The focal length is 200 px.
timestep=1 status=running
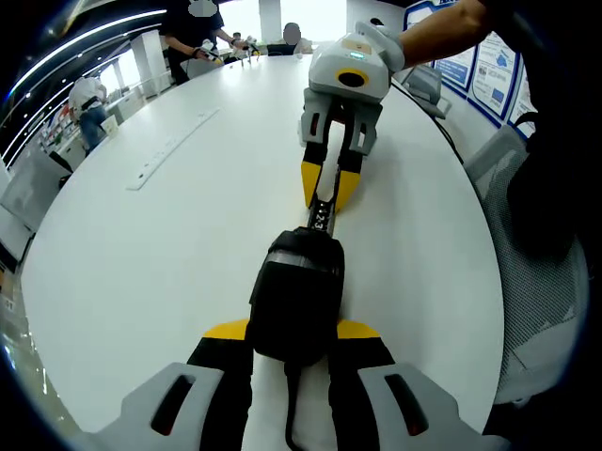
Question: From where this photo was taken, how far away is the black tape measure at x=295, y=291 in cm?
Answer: 8.2

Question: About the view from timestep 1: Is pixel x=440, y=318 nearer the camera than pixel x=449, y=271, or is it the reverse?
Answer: pixel x=440, y=318

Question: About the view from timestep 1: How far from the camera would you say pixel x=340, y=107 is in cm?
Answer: 20.5

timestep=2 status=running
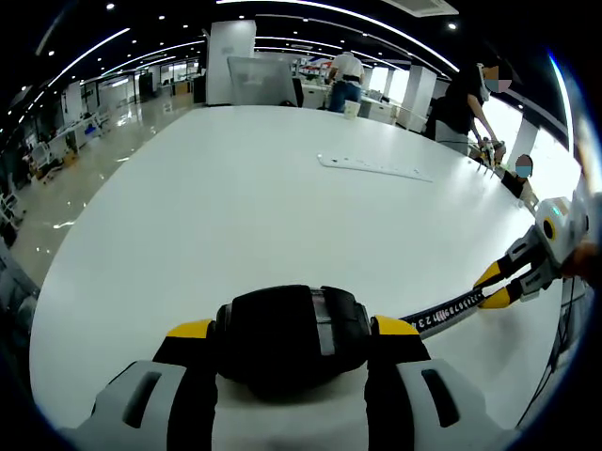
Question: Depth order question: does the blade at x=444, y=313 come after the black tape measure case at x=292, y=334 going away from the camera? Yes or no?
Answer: Yes.

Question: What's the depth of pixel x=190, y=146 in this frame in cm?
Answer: 39.6

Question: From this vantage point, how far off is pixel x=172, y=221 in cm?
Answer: 22.1

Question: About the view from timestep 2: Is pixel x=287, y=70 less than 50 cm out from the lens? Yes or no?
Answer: No.

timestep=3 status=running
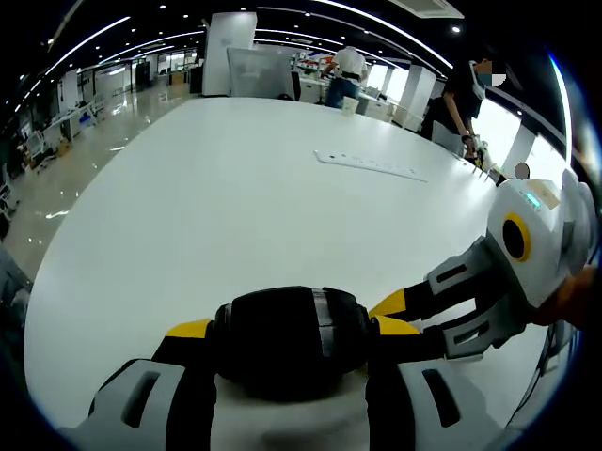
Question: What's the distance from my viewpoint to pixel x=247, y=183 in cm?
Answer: 27.6

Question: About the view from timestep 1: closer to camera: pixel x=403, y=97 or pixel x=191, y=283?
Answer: pixel x=191, y=283

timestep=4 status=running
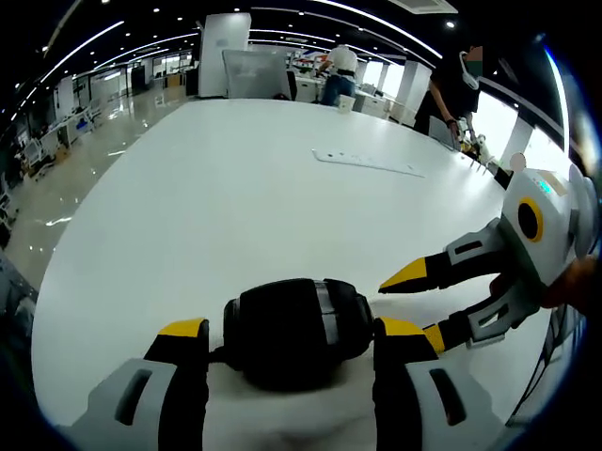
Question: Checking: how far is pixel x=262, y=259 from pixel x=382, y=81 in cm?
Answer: 658.5

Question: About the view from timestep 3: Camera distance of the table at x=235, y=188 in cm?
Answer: 26.5

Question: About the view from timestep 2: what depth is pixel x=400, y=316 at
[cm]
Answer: 16.4

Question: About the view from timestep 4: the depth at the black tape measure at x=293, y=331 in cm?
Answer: 7.2

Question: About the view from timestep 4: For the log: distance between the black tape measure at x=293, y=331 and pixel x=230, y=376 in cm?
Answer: 10.1

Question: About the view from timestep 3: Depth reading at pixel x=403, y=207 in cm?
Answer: 31.2

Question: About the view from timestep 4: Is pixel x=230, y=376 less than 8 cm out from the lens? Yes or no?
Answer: No.

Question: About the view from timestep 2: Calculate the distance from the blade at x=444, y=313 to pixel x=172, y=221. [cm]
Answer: 34.5

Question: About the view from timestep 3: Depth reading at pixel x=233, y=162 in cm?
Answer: 31.5

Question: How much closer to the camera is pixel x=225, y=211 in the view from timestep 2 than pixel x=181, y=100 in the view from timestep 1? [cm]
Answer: 31.9

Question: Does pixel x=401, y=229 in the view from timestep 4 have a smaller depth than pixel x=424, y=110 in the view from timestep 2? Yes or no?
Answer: Yes.

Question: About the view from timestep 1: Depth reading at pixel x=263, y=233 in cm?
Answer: 21.0

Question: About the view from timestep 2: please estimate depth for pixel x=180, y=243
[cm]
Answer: 19.7

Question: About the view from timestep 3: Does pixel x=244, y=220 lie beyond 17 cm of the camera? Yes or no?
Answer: Yes.

